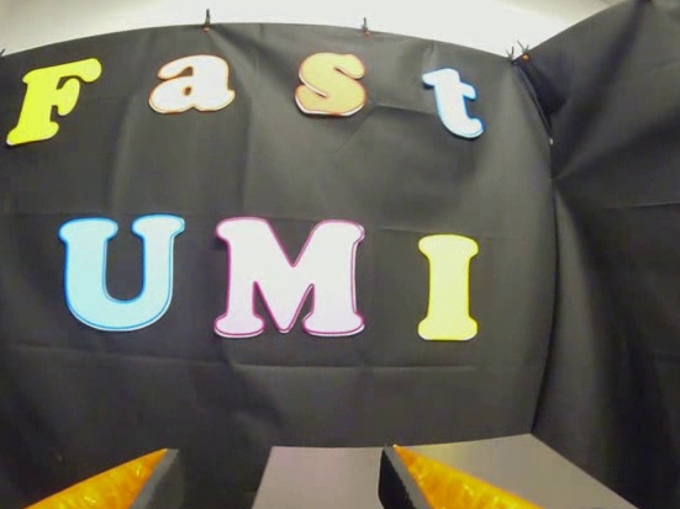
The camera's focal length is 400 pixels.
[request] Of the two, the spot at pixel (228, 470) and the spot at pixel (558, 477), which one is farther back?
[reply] spot at pixel (228, 470)
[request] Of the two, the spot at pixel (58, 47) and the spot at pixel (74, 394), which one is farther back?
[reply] spot at pixel (58, 47)
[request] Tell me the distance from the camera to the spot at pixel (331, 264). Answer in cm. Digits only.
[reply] 98.5
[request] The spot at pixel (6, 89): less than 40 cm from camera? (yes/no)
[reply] no
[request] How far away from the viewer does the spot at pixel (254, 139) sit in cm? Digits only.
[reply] 101.1
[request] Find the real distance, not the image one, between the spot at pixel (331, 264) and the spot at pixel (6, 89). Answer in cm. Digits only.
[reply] 127.3
